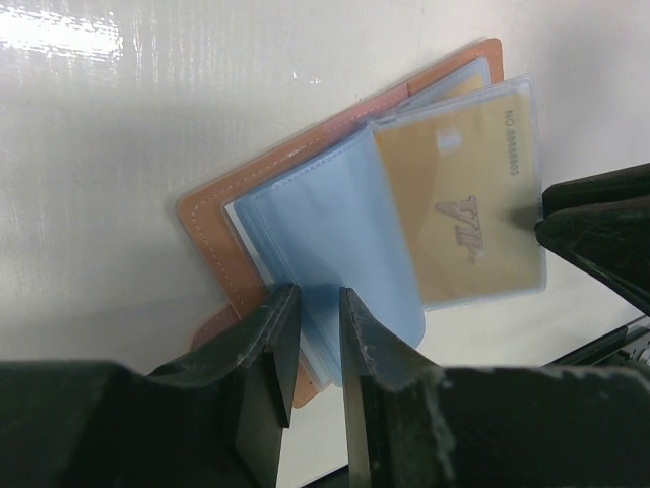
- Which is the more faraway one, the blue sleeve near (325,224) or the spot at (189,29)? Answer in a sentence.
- Between the blue sleeve near (325,224) and the spot at (189,29), the greater distance from the camera belongs to the blue sleeve near (325,224).
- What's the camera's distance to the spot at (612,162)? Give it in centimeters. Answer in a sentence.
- The z-distance from the camera to the spot at (612,162) is 28.4 centimeters.
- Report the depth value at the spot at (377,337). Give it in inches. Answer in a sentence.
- From the viewpoint of this photo, the spot at (377,337) is 3.7 inches away.
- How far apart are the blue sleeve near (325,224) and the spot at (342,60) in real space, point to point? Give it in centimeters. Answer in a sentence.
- The blue sleeve near (325,224) and the spot at (342,60) are 5.9 centimeters apart.
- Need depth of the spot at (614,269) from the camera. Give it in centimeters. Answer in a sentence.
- In camera coordinates, the spot at (614,269) has a depth of 13.9 centimeters.
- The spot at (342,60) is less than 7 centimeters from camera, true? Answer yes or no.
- no
